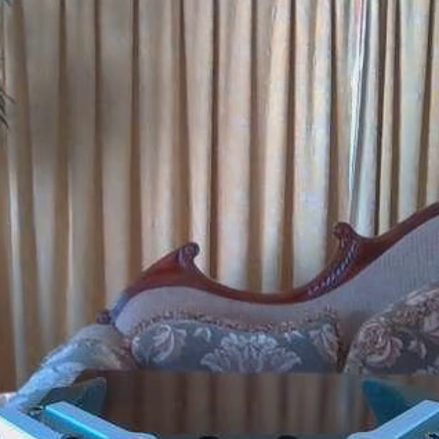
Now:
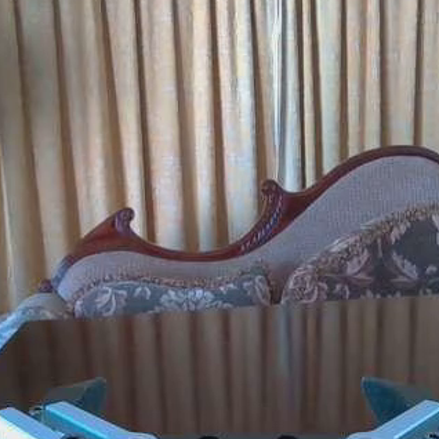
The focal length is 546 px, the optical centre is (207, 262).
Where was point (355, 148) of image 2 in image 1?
[435, 194]
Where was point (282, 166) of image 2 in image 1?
[355, 209]
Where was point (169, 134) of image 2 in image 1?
[239, 169]
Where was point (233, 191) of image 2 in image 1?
[302, 232]
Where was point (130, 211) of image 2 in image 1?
[194, 247]
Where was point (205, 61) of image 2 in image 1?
[280, 97]
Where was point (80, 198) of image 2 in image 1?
[145, 228]
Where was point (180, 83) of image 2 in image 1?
[253, 118]
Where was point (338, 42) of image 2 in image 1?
[422, 82]
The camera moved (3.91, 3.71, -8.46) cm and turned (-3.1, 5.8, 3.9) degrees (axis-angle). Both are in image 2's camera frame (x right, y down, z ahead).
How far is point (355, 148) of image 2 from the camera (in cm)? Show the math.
In image 1: (435, 194)
Lens distortion: small
With the camera's turn undone = (435, 194) rotated by (3.1, -5.8, -3.9) degrees = (368, 154)
Disparity in x = 368 - 355 = 13 px
Pixels from centre = 368 - 207 = 161 px
Depth = (focal length · move right - pixels from centre · move ahead) / disparity = (546 · 3.91 - 161 · (-8.46)) / 13 = (2134.86 - (-1362.06)) / 13 = 3496.92 / 13 = 269.0 cm
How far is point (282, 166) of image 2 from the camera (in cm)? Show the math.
In image 1: (355, 209)
Lens distortion: small
With the camera's turn undone = (355, 209) rotated by (3.1, -5.8, -3.9) degrees = (293, 172)
Disparity in x = 293 - 282 = 11 px
Pixels from centre = 293 - 207 = 86 px
Depth = (focal length · move right - pixels from centre · move ahead) / disparity = (546 · 3.91 - 86 · (-8.46)) / 11 = (2134.86 - (-727.56)) / 11 = 2862.42 / 11 = 260.2 cm
